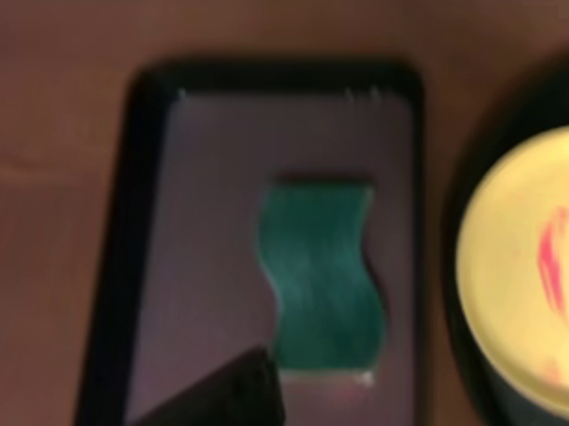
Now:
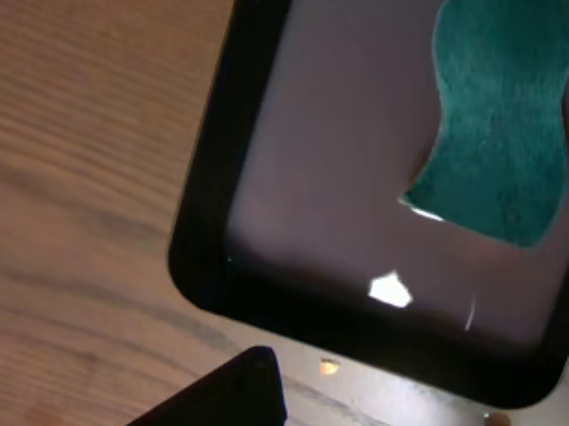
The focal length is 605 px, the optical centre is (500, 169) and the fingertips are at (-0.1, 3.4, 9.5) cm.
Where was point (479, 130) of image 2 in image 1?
[304, 297]
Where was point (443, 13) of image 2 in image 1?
[259, 228]
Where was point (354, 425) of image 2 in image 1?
out of view
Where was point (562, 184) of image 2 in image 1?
[379, 312]
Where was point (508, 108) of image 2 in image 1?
[320, 275]
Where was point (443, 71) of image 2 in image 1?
[268, 266]
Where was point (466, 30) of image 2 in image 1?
[275, 233]
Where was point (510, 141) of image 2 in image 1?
[329, 296]
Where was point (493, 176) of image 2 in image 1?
[325, 326]
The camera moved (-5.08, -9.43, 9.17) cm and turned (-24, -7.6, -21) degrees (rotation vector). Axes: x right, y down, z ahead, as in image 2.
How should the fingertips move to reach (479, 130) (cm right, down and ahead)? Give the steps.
In image 1: (304, 297)
Lens distortion: small
With the camera's turn undone = (304, 297) rotated by (24, 7.6, 21) degrees = (400, -19)
Shift in y = -19 - 130 = -149 px
Pixels from centre = -19 - 169 = -188 px
Depth = (focal length * move down - pixels from centre * move ahead) / shift = (605 * (-9.43) - (-188) * 9.17) / (-149) = (-5705.15 - (-1723.96)) / (-149) = -3981.19 / (-149) = 26.7 cm
Right of the camera = (x - centre x) * depth / focal length = (479 - 500) * 26.7 / 605 = -0.9 cm
Down from the camera = (y - centre y) * depth / focal length = (130 - 169) * 26.7 / 605 = -1.7 cm
Offset = (right, down, depth) - fingertips = (-0.9, -1.7, 26.7) - (-0.1, 3.4, 9.5) = (-0.8, -5.1, 17.2) cm
Between the fingers? no
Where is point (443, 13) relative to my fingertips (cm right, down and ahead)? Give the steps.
In image 1: (259, 228)
Lens distortion: small
With the camera's turn undone = (259, 228) rotated by (24, 7.6, 21) degrees = (375, -105)
Shift in y = -105 - 13 = -118 px
Pixels from centre = -105 - 169 = -274 px
Depth = (focal length * move down - pixels from centre * move ahead) / shift = (605 * (-9.43) - (-274) * 9.17) / (-118) = (-5705.15 - (-2512.58)) / (-118) = -3192.57 / (-118) = 27.1 cm
Right of the camera = (x - centre x) * depth / focal length = (443 - 500) * 27.1 / 605 = -2.6 cm
Down from the camera = (y - centre y) * depth / focal length = (13 - 169) * 27.1 / 605 = -7.0 cm
Offset = (right, down, depth) - fingertips = (-2.6, -7.0, 27.1) - (-0.1, 3.4, 9.5) = (-2.5, -10.4, 17.6) cm
Between the fingers? no
